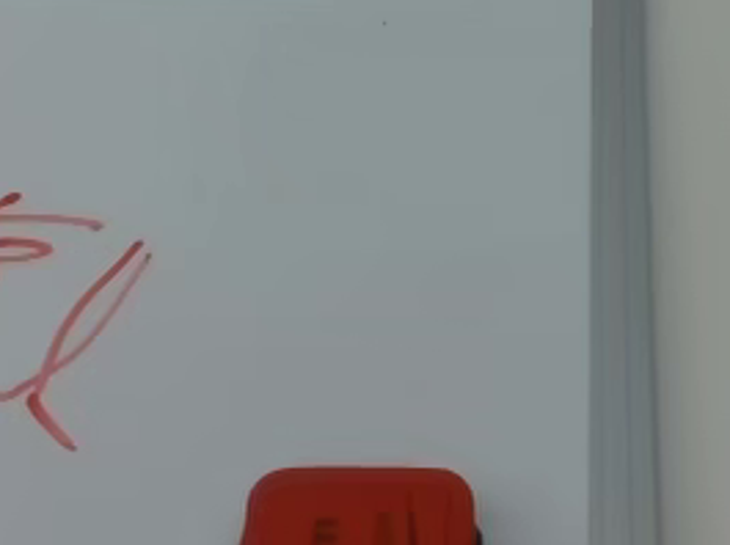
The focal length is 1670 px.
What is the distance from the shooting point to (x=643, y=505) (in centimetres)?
43.1

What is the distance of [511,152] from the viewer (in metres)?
0.52

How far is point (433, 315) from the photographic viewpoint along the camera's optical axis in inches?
19.03

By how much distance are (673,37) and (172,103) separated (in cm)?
16.8

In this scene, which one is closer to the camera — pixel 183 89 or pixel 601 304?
pixel 601 304

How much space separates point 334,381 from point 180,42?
6.25 inches

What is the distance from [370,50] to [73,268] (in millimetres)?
124

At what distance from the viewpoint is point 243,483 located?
1.487ft

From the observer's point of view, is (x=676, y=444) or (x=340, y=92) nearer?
(x=676, y=444)

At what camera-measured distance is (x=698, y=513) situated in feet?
1.42

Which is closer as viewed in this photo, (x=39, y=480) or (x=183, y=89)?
(x=39, y=480)

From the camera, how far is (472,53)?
0.55 m

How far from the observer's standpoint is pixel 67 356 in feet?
1.61

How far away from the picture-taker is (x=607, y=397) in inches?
17.95

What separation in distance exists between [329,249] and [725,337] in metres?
0.12

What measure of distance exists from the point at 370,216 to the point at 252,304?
0.05 metres

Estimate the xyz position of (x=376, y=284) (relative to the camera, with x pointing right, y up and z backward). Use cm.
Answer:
(0.3, -0.4, -49.4)

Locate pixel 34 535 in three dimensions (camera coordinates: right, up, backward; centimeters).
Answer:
(-8.5, -6.8, -45.1)

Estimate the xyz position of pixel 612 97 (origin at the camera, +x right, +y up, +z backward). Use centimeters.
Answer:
(8.0, 5.6, -53.4)

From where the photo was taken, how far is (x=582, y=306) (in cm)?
47.9

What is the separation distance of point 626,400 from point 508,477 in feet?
0.13
